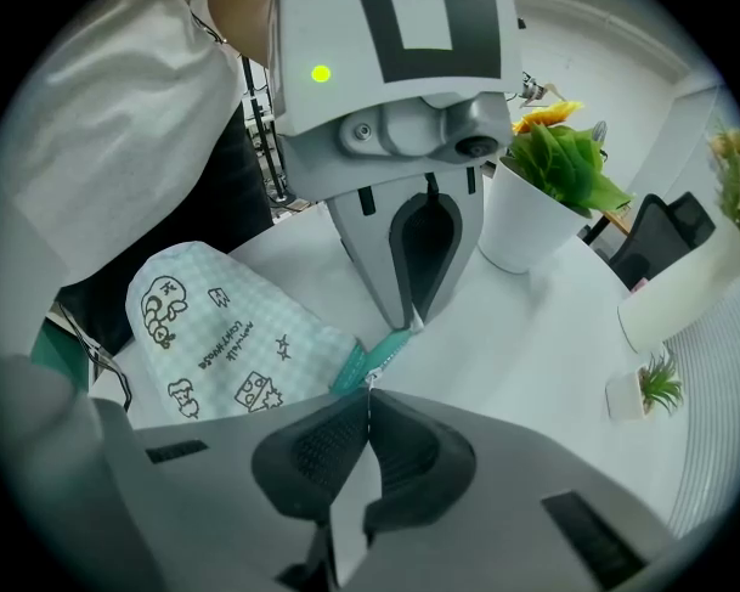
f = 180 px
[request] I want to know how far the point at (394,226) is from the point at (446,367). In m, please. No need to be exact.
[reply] 0.11 m
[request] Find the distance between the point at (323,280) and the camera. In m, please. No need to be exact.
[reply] 0.17 m
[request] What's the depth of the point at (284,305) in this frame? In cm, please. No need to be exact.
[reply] 13 cm
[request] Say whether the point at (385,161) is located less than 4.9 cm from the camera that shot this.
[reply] No
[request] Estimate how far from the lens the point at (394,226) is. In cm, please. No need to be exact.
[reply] 10 cm
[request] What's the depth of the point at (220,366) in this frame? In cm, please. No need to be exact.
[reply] 9 cm
